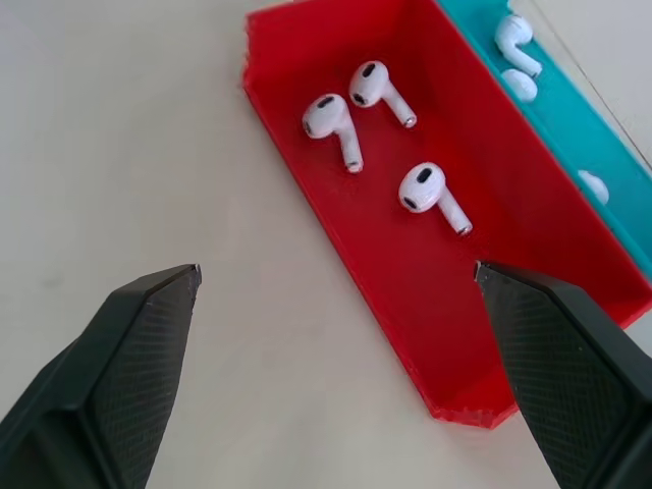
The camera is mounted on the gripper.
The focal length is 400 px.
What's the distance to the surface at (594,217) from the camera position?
Estimated at 18.4 centimeters.

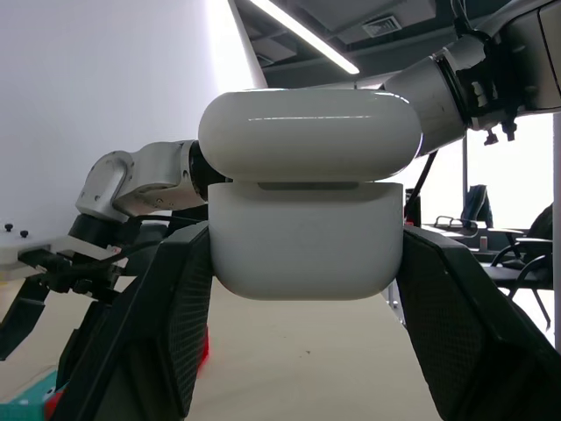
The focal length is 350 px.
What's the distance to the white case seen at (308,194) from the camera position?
Estimated at 8.5 centimeters.

